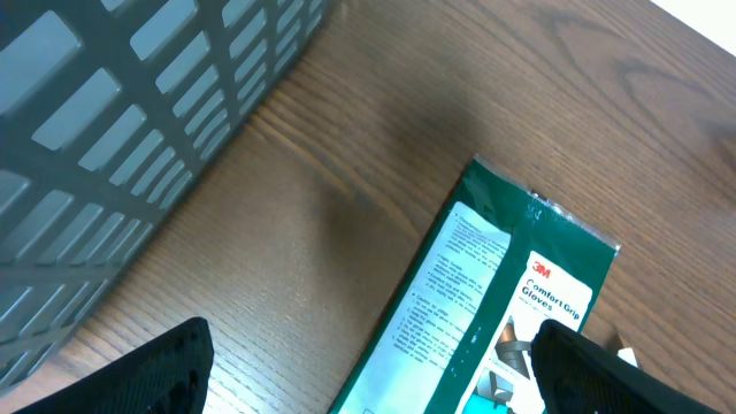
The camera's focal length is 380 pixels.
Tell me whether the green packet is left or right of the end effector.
right

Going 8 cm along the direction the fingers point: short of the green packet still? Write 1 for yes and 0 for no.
1

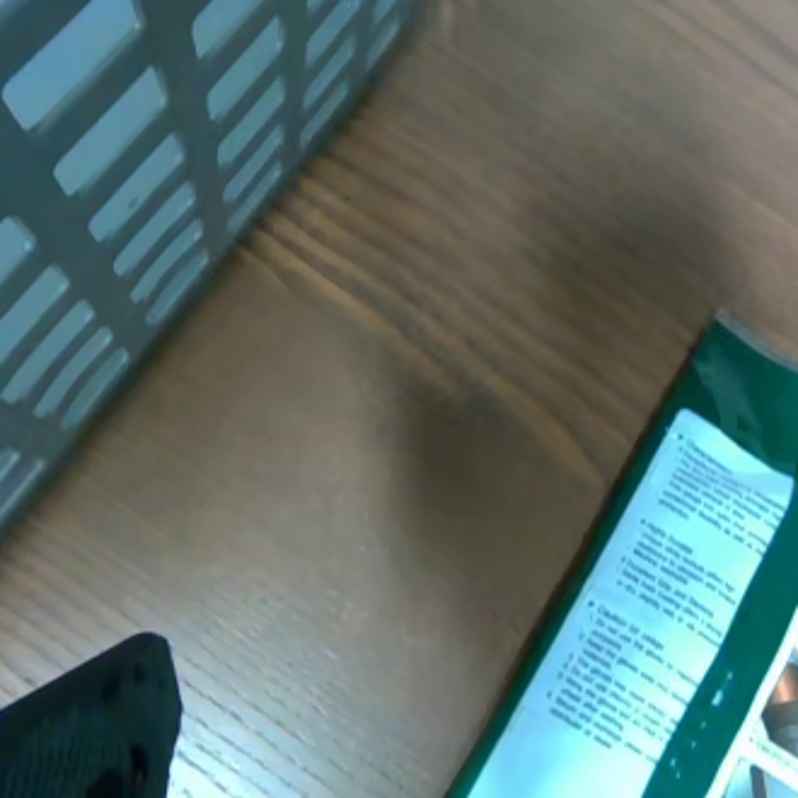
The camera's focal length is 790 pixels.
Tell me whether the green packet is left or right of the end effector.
right

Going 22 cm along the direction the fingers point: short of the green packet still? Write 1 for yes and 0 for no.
0

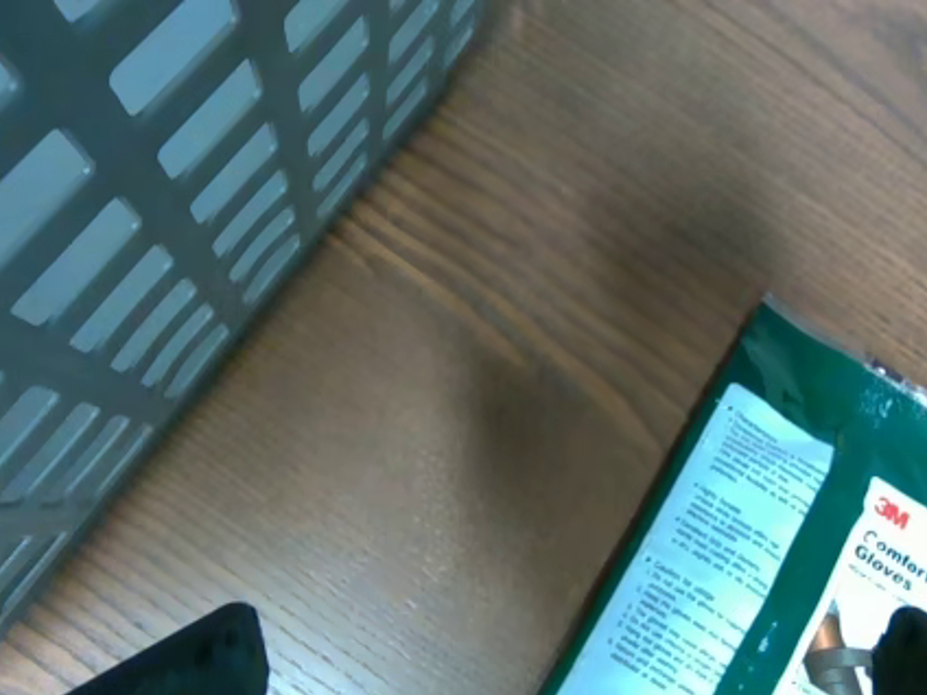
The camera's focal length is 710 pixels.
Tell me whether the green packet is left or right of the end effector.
right

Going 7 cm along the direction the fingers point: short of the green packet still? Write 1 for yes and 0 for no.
1

